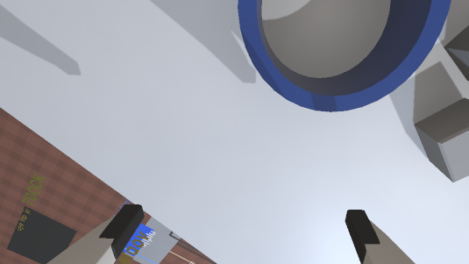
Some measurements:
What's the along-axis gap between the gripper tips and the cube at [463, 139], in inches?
1.6 in
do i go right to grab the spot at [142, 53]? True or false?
False
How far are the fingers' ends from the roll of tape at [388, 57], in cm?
11.2 cm
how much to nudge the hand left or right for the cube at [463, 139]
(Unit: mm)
Right 128 mm
